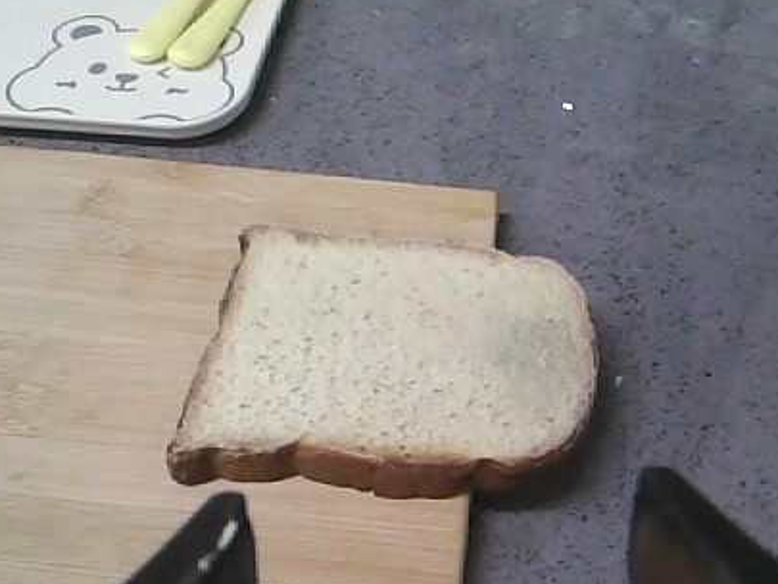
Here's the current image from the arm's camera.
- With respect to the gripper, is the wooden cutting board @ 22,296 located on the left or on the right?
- left
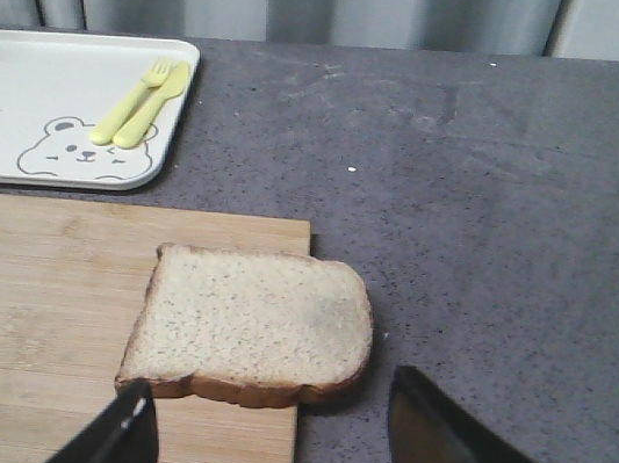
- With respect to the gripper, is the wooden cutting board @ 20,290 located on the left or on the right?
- left
